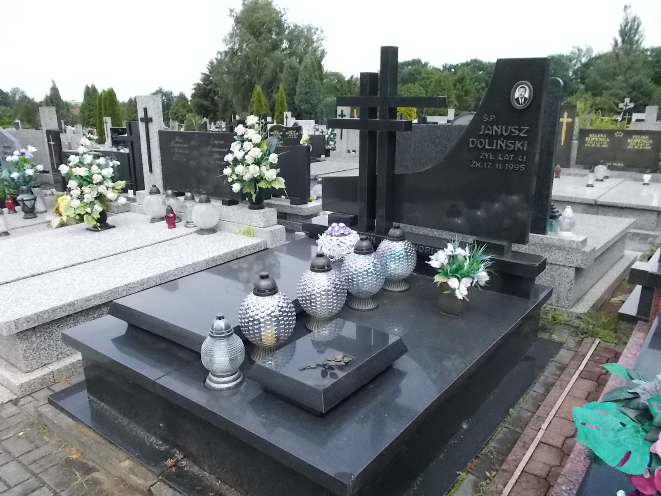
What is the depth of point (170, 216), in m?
4.49
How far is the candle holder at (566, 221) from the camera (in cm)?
378.9
